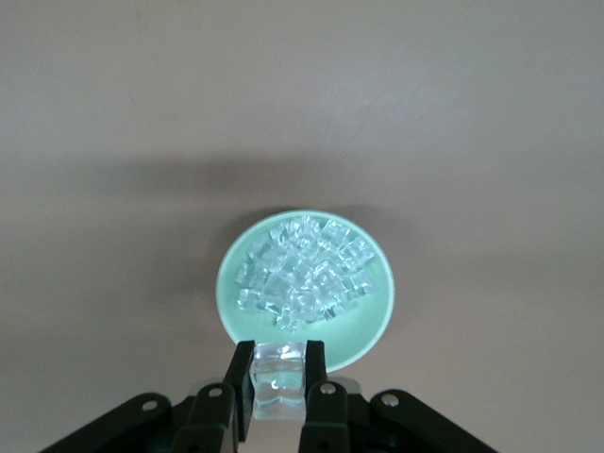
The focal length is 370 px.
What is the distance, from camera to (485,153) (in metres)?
0.306

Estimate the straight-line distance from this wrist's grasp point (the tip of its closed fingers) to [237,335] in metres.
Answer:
0.138

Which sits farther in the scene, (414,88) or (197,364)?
(197,364)

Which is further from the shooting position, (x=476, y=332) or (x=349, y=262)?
(x=476, y=332)

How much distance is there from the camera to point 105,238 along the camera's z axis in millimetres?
329

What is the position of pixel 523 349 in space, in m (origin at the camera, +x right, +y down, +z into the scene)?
(0.211, 0.117, 0.349)

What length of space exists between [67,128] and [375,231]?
0.912 ft

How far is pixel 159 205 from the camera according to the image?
1.054 ft

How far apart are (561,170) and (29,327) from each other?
50.8cm

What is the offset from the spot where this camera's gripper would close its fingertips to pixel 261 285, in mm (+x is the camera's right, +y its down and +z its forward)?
(-24, -12, 139)

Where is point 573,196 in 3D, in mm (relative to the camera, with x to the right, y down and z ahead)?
(233, -27, 314)

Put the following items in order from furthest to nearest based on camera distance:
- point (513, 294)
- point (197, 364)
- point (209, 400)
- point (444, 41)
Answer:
point (197, 364) > point (513, 294) > point (444, 41) > point (209, 400)

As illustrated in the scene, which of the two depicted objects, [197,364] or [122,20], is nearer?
[122,20]

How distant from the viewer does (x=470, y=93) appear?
0.295m

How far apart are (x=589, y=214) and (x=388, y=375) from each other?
233mm

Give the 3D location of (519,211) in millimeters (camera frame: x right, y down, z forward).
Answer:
(188, -14, 317)

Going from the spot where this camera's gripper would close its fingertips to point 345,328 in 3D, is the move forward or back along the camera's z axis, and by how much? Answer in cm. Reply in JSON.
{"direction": "forward", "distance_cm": 14.3}

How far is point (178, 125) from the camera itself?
0.305 meters

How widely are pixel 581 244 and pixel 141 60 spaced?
16.15 inches

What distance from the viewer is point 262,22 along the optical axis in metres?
0.285

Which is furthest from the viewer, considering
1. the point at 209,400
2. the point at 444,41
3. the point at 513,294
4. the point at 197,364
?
the point at 197,364

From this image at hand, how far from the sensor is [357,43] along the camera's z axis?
288 millimetres

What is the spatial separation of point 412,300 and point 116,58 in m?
0.328

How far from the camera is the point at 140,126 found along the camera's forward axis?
12.04 inches

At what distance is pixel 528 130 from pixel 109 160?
1.166 feet

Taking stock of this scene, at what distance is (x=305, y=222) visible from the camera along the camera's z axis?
11.20 inches

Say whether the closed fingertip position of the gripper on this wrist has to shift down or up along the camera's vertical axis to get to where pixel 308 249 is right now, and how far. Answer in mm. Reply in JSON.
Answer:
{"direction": "up", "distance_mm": 42}
